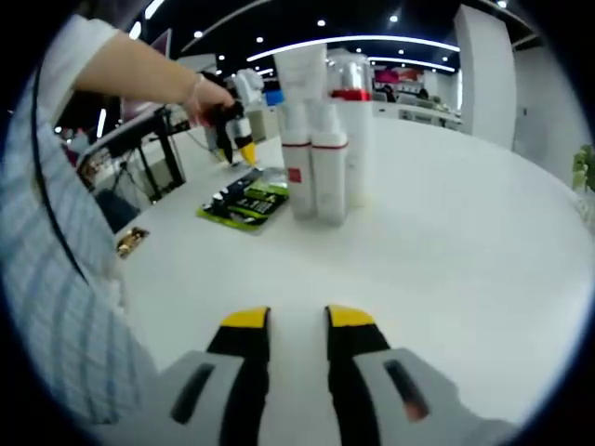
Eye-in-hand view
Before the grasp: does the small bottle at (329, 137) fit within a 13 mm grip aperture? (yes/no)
No.
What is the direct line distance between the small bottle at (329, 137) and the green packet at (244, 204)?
Just about 0.146 m.
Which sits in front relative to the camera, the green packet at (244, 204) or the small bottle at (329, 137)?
Pretty sure it's the small bottle.
